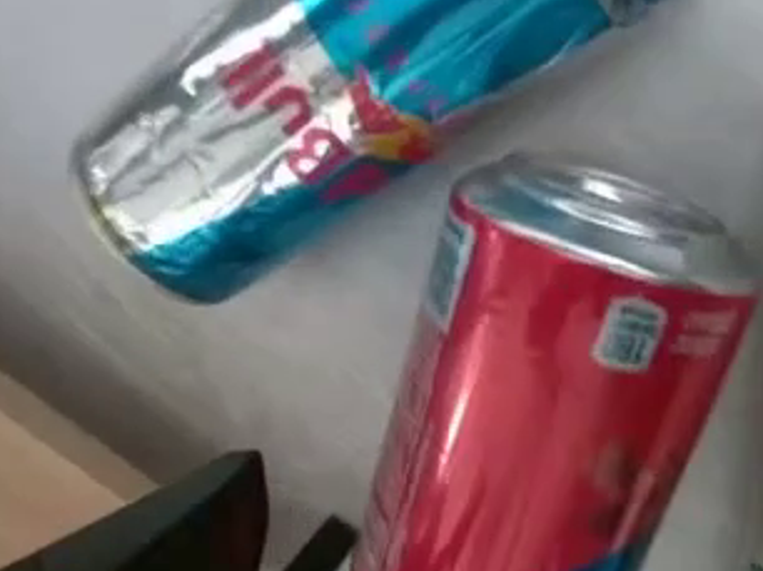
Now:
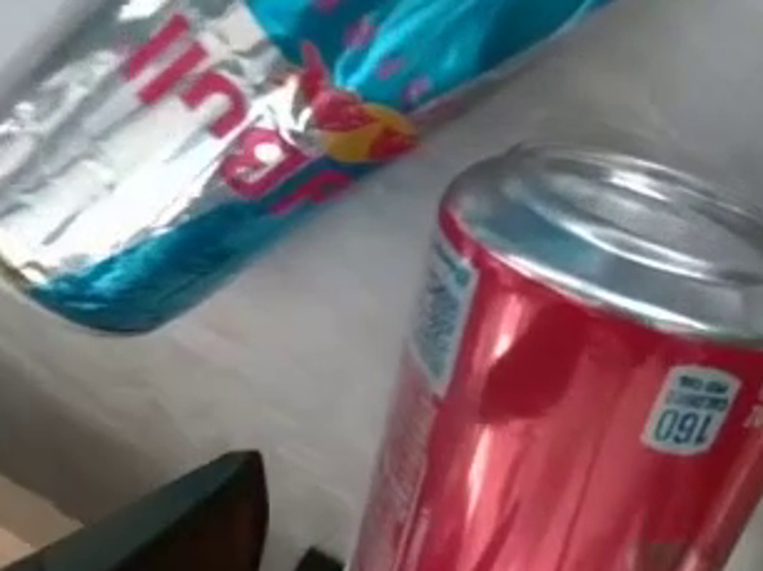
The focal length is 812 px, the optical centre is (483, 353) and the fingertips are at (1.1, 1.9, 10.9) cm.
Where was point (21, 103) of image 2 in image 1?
[140, 110]
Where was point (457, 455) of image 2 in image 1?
[455, 378]
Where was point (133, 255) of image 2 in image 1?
[213, 228]
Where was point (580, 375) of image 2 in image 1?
[552, 308]
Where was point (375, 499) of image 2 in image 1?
[390, 440]
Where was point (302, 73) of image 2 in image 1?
[354, 86]
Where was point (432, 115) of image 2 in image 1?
[449, 126]
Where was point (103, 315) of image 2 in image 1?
[185, 281]
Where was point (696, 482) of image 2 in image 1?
[638, 396]
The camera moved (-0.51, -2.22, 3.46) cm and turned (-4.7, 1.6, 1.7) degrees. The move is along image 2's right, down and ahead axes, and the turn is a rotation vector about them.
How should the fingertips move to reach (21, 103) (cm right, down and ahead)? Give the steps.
Match in image 1: (140, 110)
Lens distortion: small
Corrected for the turn = (140, 110) rotated by (4.7, -1.6, -1.7) degrees = (94, 43)
Disparity in x = 94 - 21 = 73 px
Pixels from centre = 94 - 483 = -389 px
Depth = (focal length * move right - pixels from centre * move ahead) / disparity = (812 * (-0.51) - (-389) * 3.46) / 73 = (-414.12 - (-1345.94)) / 73 = 931.82 / 73 = 12.8 cm
Right of the camera = (x - centre x) * depth / focal length = (21 - 483) * 12.8 / 812 = -7.3 cm
Down from the camera = (y - centre y) * depth / focal length = (103 - 353) * 12.8 / 812 = -3.9 cm
Offset = (right, down, depth) - fingertips = (-7.3, -3.9, 12.8) - (1.1, 1.9, 10.9) = (-8.4, -5.8, 1.9) cm
Would the fingertips close on that exact spot? no
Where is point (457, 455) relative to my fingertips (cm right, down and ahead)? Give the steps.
Match in image 1: (455, 378)
Lens distortion: small
Corrected for the turn = (455, 378) rotated by (4.7, -1.6, -1.7) degrees = (432, 313)
Disparity in y = 313 - 455 = -142 px
Pixels from centre = 313 - 353 = -40 px
Depth = (focal length * move down - pixels from centre * move ahead) / disparity = (812 * (-2.22) - (-40) * 3.46) / (-142) = (-1802.64 - (-138.4)) / (-142) = -1664.24 / (-142) = 11.7 cm
Right of the camera = (x - centre x) * depth / focal length = (457 - 483) * 11.7 / 812 = -0.4 cm
Down from the camera = (y - centre y) * depth / focal length = (455 - 353) * 11.7 / 812 = 1.5 cm
Offset = (right, down, depth) - fingertips = (-0.4, 1.5, 11.7) - (1.1, 1.9, 10.9) = (-1.5, -0.4, 0.8) cm
Would the fingertips close on that exact spot? maybe
